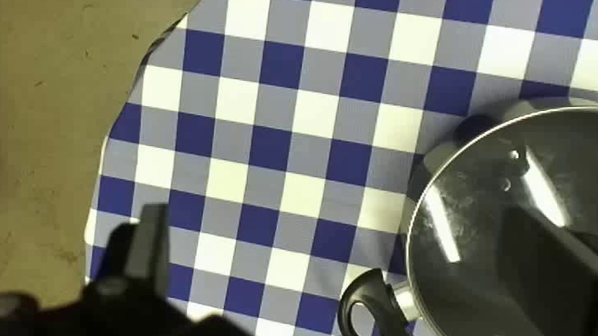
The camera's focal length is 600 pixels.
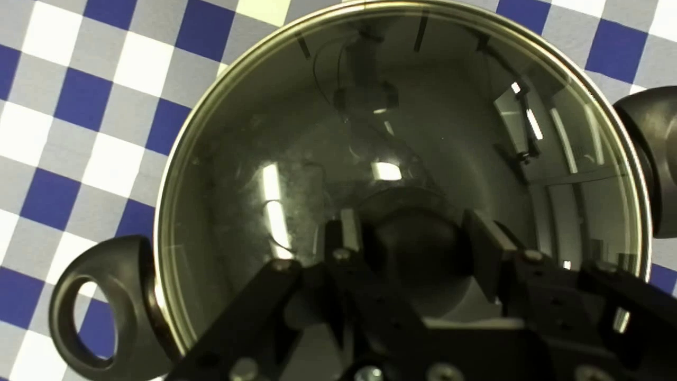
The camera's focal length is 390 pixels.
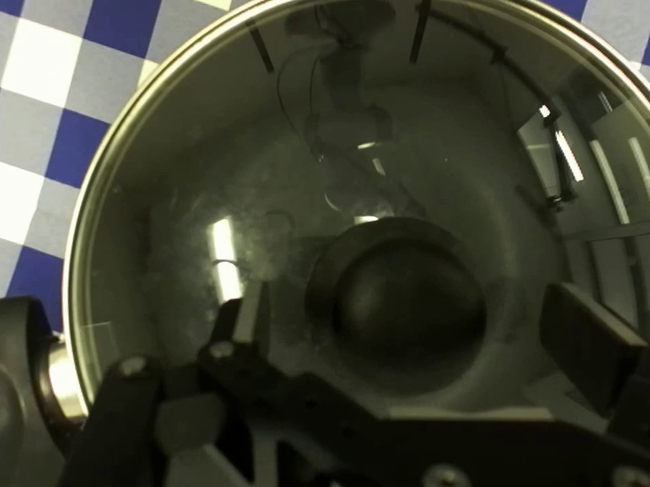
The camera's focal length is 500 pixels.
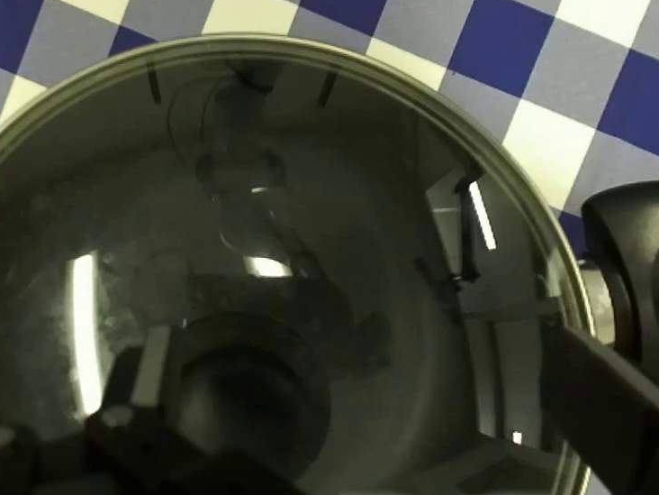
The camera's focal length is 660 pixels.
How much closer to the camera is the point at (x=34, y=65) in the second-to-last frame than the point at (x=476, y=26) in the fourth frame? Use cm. 5.0 centimetres
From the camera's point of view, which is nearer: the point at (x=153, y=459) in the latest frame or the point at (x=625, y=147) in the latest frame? the point at (x=153, y=459) in the latest frame
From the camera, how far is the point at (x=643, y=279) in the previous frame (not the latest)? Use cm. roughly 20.7 centimetres
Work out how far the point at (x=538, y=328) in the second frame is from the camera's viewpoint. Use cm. roughly 8.9 centimetres
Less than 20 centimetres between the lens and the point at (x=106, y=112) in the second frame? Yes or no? no
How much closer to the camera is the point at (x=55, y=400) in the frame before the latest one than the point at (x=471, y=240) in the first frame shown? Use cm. 42.1 centimetres
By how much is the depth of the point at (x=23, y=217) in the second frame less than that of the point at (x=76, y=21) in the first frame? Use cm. 108.1 centimetres
